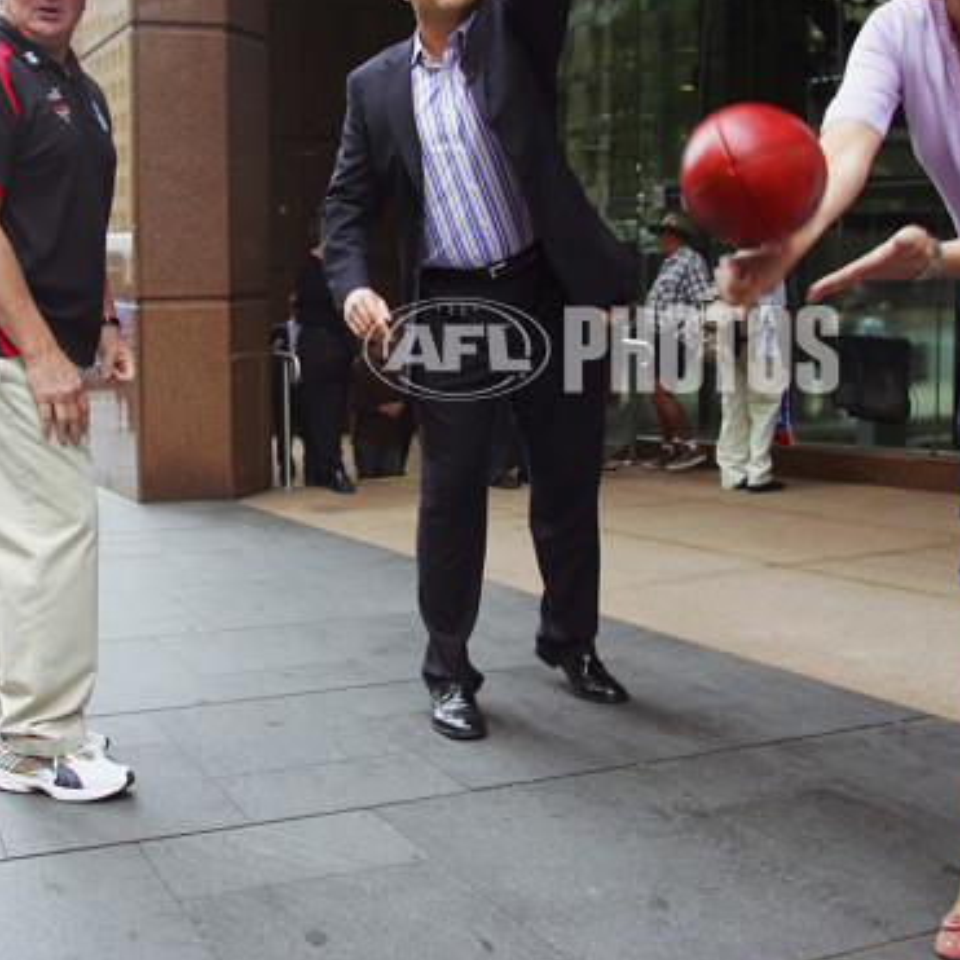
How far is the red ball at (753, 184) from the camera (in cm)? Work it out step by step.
Opposite edges: (679, 175), (826, 175)
Physical size ≈ 22.4 cm
Apparent size = 826 - 679 = 147 px
Focal length ≈ 1480 px
Distance from the camera = focal length * physical size / apparent size = 1480 * 22.4 / 147 = 225.5 cm
